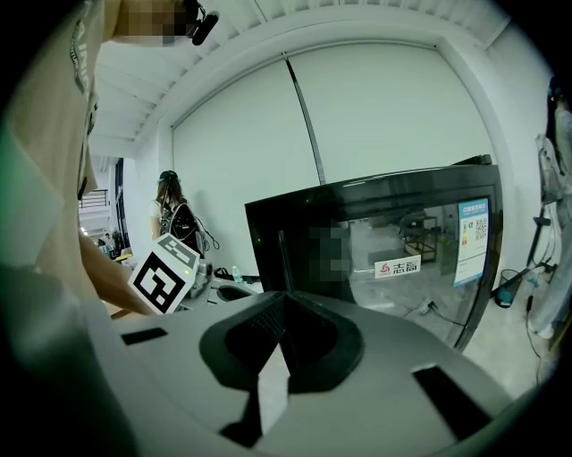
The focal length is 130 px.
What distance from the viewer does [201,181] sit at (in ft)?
4.11

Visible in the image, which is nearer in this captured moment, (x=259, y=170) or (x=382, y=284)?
(x=382, y=284)

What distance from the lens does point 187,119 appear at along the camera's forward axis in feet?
4.07

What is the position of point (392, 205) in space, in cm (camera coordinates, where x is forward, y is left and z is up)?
(11.9, -11.2, 2.0)

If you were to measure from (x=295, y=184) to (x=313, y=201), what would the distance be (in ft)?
2.81

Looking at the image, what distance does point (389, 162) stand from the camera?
0.74m

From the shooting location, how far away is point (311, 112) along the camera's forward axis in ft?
2.80

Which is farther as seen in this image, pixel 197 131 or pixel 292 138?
pixel 197 131

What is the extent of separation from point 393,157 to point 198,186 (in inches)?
69.32

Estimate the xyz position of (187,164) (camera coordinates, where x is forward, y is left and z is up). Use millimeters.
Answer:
(1304, 1165, 706)

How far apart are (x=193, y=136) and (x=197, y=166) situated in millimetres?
426

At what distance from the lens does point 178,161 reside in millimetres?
1360

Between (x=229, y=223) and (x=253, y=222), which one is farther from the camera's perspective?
(x=229, y=223)

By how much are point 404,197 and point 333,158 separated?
90.1 centimetres

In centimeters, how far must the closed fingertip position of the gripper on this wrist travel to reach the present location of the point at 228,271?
139.7

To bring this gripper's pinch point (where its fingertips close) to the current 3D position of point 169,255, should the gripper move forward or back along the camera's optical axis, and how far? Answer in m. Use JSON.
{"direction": "forward", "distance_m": 0.021}

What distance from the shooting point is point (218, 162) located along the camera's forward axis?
1.15m

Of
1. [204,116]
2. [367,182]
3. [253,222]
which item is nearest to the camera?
[367,182]

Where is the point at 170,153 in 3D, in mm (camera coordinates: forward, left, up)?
(1356, 1563, 966)

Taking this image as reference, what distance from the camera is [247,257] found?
119.1 cm

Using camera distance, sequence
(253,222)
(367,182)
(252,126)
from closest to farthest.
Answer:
1. (367,182)
2. (253,222)
3. (252,126)

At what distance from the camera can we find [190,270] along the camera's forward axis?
0.451 feet

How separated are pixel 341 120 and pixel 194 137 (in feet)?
5.10

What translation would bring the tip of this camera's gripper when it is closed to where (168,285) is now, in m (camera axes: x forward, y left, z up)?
(0.003, 0.118, -0.012)

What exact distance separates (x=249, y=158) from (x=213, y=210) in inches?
24.59

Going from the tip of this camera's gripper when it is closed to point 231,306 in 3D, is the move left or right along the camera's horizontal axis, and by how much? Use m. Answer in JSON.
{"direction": "left", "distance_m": 0.027}

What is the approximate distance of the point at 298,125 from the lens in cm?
88.0
